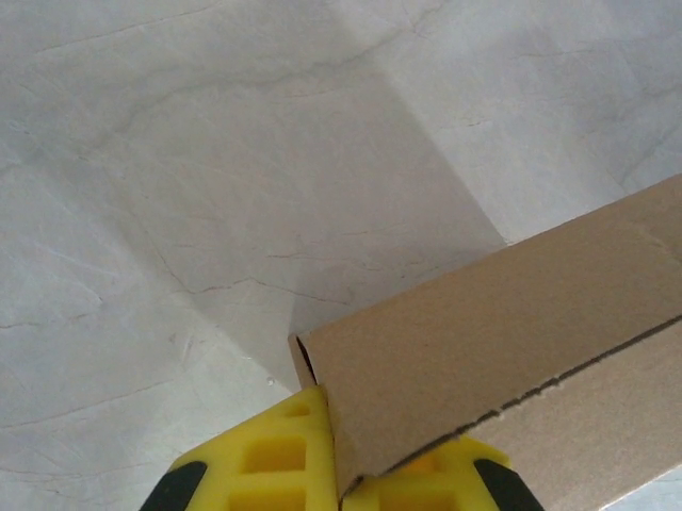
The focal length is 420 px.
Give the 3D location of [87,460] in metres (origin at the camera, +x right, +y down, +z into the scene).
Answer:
(-0.134, 0.111, 0.225)

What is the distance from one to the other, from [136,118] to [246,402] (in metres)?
0.176

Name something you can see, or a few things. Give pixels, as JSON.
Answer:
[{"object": "paper box", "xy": [501, 341]}]

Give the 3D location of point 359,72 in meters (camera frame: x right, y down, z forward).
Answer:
(0.016, -0.116, 0.262)

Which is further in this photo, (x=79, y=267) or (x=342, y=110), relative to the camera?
(x=342, y=110)

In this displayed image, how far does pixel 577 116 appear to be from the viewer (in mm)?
284

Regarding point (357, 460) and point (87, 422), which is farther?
point (87, 422)

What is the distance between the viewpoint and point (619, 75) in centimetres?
29.2

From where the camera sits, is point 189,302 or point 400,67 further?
point 400,67

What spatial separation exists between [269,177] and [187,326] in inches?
3.88

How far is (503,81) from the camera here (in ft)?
0.910

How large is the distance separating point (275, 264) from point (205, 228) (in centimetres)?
4.6

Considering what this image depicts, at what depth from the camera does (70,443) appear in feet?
0.735

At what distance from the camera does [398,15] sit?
26.9 cm

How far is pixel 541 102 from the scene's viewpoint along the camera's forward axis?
0.281 m

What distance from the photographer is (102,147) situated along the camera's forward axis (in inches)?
9.29

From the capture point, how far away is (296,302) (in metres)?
0.247

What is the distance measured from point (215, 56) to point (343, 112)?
0.083 metres
